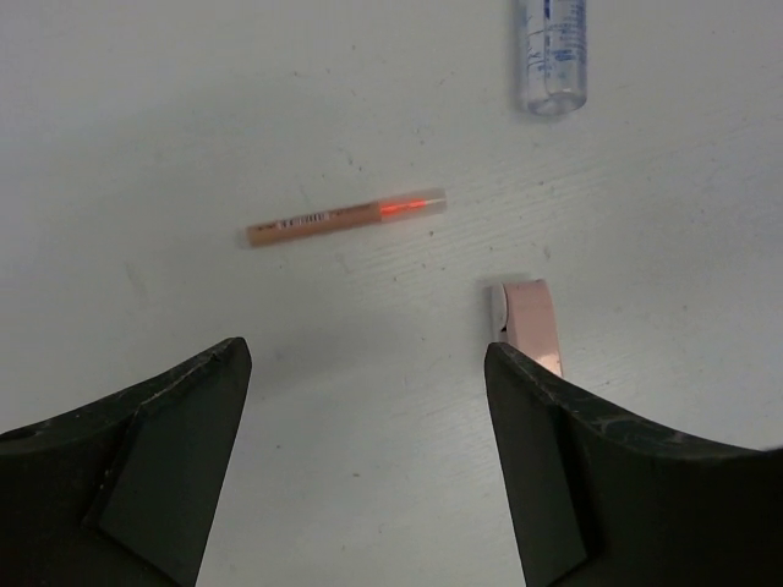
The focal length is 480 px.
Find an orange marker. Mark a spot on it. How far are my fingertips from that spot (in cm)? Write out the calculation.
Where the fingertips would meet: pixel (364, 352), depth ~ 14.9 cm
Orange marker: pixel (422, 202), depth ~ 27.8 cm
Ahead = object depth - fingertip depth = 27.8 - 14.9 = 12.9 cm
Right of the fingertips ~ 2.9 cm
Down from the fingertips ~ -7.2 cm
Straight-line distance = sqrt(ahead**2 + right**2 + down**2) = sqrt(12.9**2 + 2.9**2 + (-7.2)**2) = 15.1 cm
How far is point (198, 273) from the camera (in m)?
0.277
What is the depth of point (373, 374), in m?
0.279
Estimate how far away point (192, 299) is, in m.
0.276
